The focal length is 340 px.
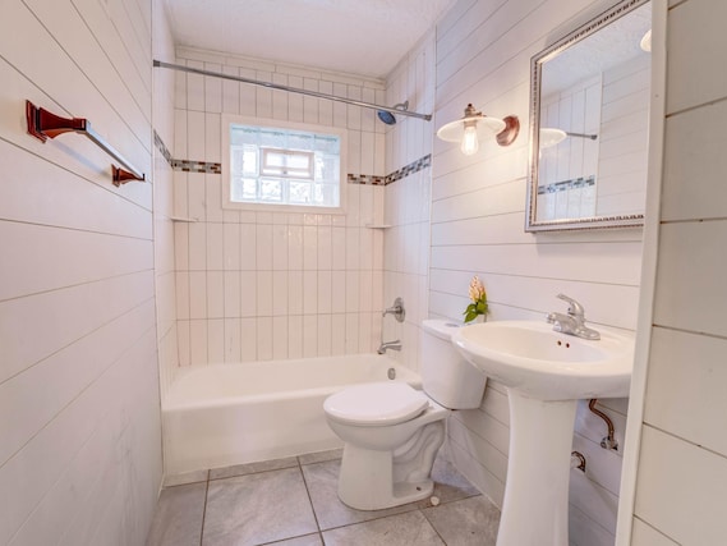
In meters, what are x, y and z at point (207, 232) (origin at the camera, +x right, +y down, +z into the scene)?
(-1.10, -0.29, 2.34)

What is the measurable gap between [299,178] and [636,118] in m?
2.04

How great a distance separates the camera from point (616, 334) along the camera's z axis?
111 cm

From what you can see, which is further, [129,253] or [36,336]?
[129,253]

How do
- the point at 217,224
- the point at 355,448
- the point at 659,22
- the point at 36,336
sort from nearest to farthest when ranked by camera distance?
the point at 659,22 < the point at 36,336 < the point at 355,448 < the point at 217,224

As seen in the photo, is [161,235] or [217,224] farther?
[217,224]

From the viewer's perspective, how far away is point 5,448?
1.78 ft

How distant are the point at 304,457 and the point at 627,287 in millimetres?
1771

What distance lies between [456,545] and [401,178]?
6.92 feet

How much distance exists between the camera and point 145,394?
1408 millimetres

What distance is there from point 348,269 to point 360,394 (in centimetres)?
120

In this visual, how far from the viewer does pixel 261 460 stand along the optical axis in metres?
1.91

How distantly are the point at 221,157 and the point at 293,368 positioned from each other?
161 cm

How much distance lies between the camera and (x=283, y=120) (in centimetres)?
248

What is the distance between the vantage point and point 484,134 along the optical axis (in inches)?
64.5

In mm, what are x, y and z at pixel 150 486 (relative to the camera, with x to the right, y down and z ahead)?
(-927, 924, 1432)

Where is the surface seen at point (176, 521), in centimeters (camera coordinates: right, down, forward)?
(-83, 109, 146)

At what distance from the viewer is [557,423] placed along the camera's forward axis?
1085 mm

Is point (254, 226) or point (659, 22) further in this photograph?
point (254, 226)

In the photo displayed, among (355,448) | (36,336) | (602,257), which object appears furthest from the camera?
(355,448)

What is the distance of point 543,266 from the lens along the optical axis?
1394 millimetres

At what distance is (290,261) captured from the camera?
8.42ft

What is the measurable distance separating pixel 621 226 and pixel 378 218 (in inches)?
73.4
